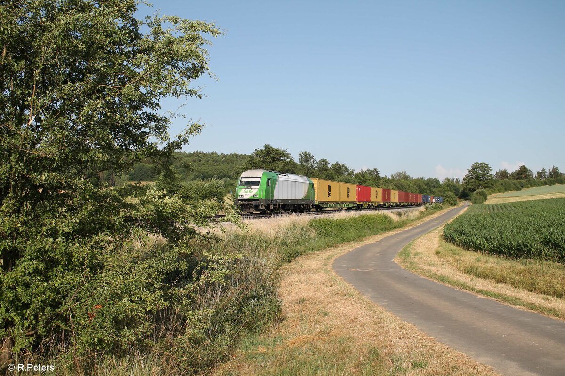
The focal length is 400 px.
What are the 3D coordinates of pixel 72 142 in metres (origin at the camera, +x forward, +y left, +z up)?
(5.60, 2.93, 0.63)

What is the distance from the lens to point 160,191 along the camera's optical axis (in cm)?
617

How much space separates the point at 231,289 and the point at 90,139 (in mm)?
4466

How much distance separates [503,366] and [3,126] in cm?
732

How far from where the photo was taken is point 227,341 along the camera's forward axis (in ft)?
23.3

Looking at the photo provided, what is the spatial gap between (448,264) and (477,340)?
10.5m

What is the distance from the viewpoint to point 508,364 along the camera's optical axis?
17.8 ft

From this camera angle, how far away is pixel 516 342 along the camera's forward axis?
6336 mm

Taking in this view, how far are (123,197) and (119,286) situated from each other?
1.49 meters

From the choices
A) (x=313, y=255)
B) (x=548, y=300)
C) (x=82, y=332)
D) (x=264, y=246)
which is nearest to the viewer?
(x=82, y=332)

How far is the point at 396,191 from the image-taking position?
67.6 meters

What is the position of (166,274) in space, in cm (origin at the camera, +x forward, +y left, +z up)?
(861, 248, -185)

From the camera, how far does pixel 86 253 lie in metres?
5.26

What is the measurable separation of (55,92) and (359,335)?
622 cm

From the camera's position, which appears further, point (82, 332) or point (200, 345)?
point (200, 345)

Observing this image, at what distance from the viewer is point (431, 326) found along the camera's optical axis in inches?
289

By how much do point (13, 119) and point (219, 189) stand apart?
31734 mm

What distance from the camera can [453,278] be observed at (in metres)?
12.5

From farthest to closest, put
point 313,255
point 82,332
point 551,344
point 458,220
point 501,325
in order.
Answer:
point 458,220 > point 313,255 > point 501,325 > point 551,344 > point 82,332

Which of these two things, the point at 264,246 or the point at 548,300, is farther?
the point at 264,246

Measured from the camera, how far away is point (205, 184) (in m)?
36.9

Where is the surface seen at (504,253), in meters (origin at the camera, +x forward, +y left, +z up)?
(18.38, -10.15, -2.98)

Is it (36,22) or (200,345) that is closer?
(36,22)
